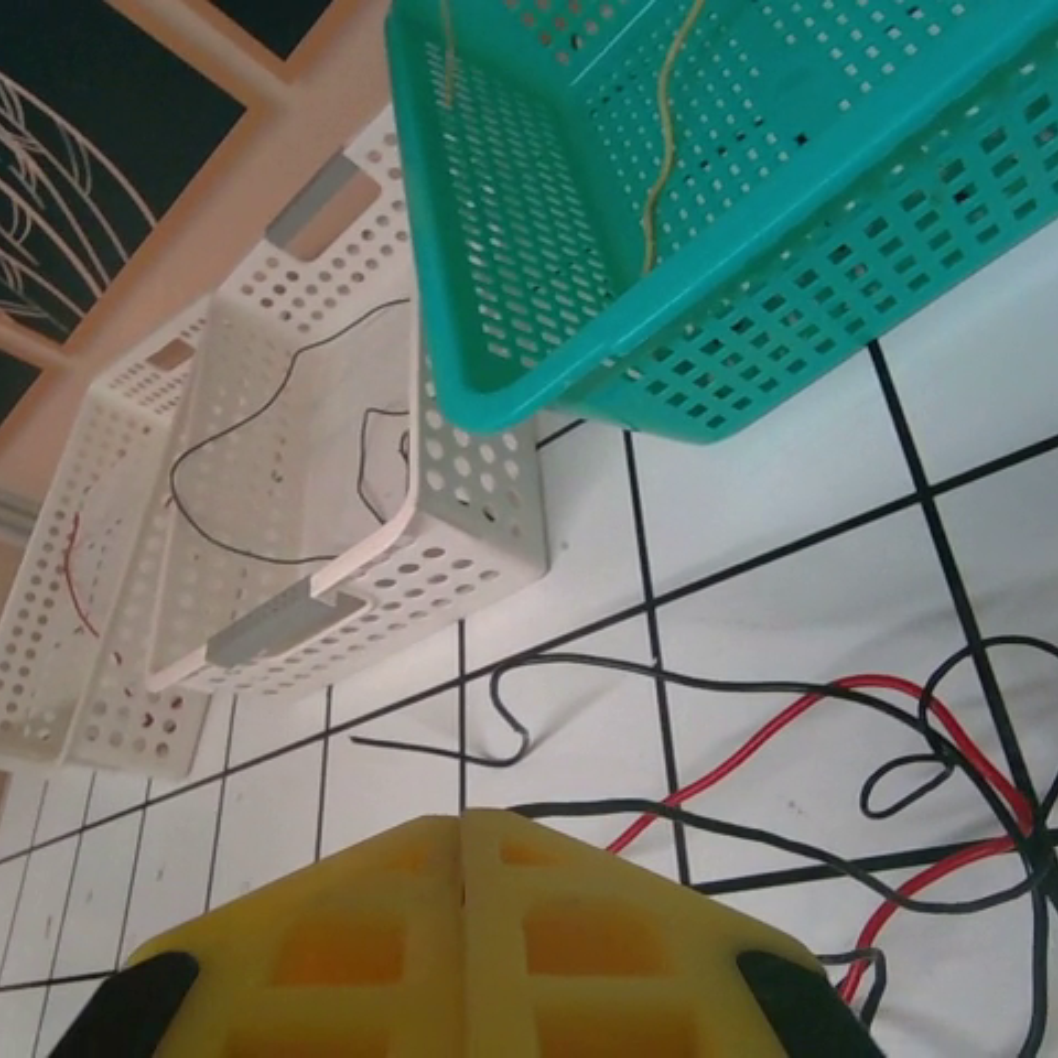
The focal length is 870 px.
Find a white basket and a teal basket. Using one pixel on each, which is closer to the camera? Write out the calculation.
White basket: pixel (247, 627), depth ≈ 37.0 cm
Teal basket: pixel (873, 144), depth ≈ 18.9 cm
Comparison: 18.9 < 37.0
Closer to the camera: teal basket
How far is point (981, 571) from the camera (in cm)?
23.9
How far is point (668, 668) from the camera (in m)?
0.304
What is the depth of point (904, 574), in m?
0.254
